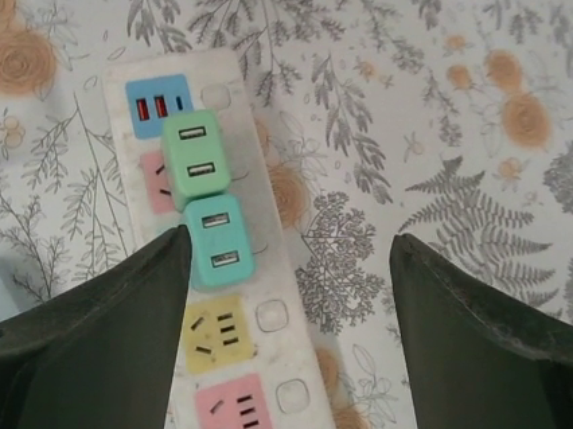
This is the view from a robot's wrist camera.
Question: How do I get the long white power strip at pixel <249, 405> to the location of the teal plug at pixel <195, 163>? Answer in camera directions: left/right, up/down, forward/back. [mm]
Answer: left by 23mm, up by 122mm, back by 23mm

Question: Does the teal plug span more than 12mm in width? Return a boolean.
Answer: true

